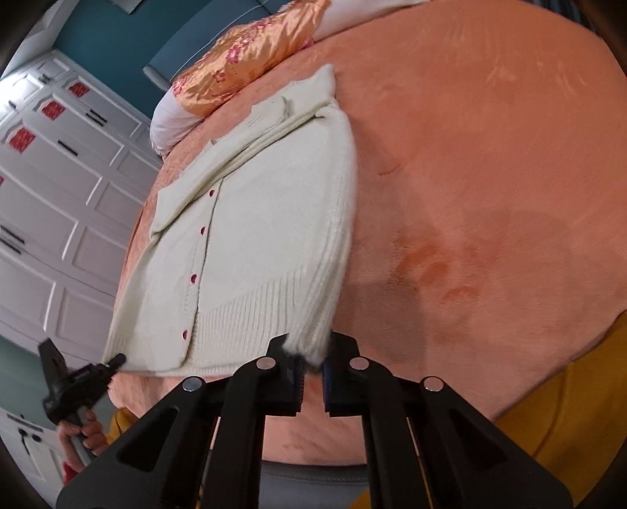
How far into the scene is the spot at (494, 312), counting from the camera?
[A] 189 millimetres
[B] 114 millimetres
[B]
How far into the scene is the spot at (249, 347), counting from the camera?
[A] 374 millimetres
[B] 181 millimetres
[B]
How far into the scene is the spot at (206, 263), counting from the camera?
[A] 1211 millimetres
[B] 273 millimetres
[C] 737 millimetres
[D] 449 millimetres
[B]
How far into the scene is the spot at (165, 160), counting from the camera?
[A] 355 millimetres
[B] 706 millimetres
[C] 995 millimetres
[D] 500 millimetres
[C]
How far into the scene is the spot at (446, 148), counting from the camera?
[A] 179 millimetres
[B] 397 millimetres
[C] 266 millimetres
[A]
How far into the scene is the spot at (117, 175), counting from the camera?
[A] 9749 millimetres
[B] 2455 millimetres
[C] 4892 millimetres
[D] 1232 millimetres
[D]
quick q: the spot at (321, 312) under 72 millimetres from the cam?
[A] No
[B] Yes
[A]
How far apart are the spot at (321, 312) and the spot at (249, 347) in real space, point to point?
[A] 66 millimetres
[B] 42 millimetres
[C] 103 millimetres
[C]
